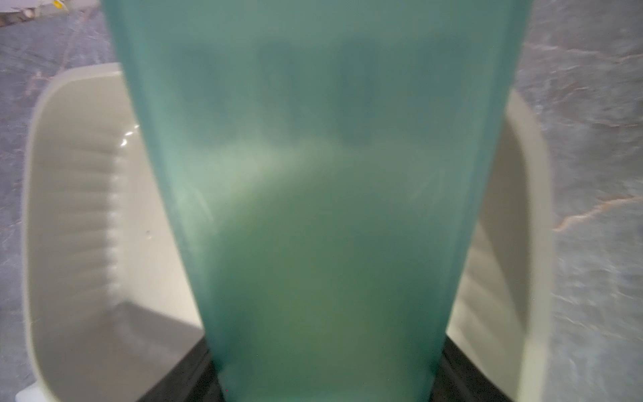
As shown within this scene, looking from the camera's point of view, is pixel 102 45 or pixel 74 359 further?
pixel 102 45

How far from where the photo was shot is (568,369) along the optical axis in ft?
0.464

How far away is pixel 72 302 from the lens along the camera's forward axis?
19.0 centimetres

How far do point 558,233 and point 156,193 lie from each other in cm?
30.6

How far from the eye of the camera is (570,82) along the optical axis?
0.444 feet

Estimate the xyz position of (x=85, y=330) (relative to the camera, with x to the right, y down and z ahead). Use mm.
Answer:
(-205, 108, 195)

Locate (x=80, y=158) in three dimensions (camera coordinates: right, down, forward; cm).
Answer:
(-20.1, -2.9, 18.7)

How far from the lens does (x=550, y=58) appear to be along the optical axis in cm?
13.7

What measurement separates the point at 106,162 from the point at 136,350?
0.529 feet

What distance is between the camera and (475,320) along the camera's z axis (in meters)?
0.154

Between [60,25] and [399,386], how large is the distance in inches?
16.92

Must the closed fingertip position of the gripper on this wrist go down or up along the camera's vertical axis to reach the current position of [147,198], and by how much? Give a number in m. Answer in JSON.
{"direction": "up", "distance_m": 0.049}

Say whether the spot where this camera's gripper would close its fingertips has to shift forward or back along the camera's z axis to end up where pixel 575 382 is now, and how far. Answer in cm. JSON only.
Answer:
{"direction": "forward", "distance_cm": 4.6}

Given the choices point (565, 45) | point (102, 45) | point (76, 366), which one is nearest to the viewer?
point (565, 45)

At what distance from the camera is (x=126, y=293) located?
218 mm

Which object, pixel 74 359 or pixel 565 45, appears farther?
pixel 74 359

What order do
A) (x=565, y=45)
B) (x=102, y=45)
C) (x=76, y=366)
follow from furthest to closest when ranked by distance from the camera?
(x=102, y=45) > (x=76, y=366) > (x=565, y=45)

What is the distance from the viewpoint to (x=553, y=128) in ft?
0.455

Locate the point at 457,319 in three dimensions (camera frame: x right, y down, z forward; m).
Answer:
(0.094, 0.080, 0.157)

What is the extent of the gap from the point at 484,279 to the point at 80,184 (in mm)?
323

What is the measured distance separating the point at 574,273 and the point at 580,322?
29 millimetres

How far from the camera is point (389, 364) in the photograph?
0.061 meters

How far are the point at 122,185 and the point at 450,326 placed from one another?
0.302m

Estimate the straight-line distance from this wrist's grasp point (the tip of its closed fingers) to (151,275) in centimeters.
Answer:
20.0

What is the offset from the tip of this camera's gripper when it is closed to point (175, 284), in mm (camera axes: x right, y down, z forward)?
(-134, 24, 109)

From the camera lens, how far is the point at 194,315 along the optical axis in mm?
200

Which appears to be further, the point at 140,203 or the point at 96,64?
the point at 96,64
